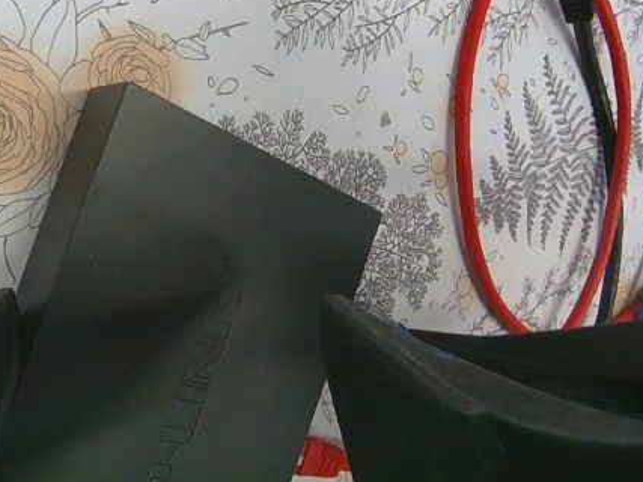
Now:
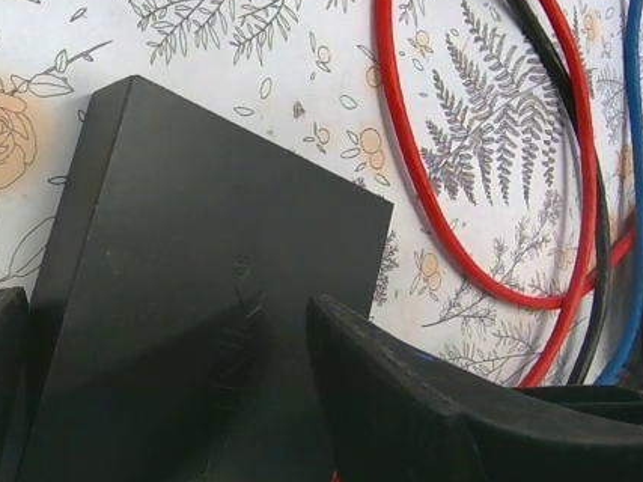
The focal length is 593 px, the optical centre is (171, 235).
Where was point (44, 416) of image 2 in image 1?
moved
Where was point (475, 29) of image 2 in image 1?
[550, 83]
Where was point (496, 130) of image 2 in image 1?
[548, 179]
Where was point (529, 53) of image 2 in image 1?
[592, 116]
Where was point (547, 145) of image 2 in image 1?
[590, 204]
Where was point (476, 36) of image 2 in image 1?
[550, 90]
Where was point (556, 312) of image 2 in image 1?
hidden
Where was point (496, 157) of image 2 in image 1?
[543, 204]
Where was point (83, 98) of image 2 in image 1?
[215, 67]
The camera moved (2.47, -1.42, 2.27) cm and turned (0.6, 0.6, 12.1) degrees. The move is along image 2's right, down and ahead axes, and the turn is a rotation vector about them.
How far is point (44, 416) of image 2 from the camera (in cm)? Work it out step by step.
Match in image 1: it moved, so can't triangulate
Depth ~ 12.8 cm
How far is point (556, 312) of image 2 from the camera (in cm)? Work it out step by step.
Match in image 1: hidden, so can't triangulate
Depth ~ 29.3 cm
